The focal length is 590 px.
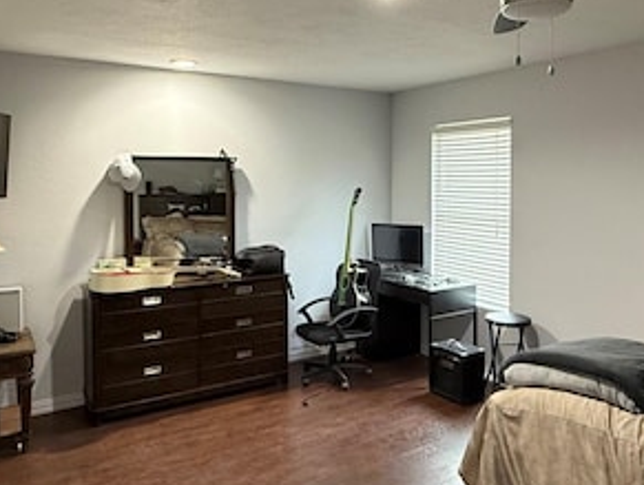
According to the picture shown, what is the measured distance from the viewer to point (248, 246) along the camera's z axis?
16.3ft

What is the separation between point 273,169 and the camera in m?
5.06

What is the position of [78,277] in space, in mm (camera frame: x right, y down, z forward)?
(-1698, 225, 4386)

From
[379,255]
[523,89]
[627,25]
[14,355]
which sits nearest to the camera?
[627,25]

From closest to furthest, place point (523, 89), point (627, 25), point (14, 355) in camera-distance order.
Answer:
point (627, 25), point (14, 355), point (523, 89)

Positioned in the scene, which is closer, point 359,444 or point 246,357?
point 359,444

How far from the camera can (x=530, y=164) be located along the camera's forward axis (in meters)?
4.28

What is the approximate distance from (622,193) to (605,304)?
0.75 metres

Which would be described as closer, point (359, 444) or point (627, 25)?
point (627, 25)

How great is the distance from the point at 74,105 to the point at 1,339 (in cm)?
162

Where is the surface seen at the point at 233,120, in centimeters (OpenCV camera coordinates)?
(-70, -102, 484)

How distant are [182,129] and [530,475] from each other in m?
3.44

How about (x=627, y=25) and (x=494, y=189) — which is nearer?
(x=627, y=25)

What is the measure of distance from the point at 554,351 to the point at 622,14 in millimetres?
1743

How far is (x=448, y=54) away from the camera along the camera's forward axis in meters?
3.85

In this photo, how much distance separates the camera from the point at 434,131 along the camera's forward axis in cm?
518

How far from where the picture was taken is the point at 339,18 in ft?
9.78

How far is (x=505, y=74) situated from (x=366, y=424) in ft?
9.12

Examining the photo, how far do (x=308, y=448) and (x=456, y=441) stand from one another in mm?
902

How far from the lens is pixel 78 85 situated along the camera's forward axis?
424 cm

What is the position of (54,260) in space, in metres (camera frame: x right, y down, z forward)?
(-1.83, 0.10, 4.29)

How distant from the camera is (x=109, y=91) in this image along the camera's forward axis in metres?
4.35

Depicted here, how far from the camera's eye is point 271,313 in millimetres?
4612
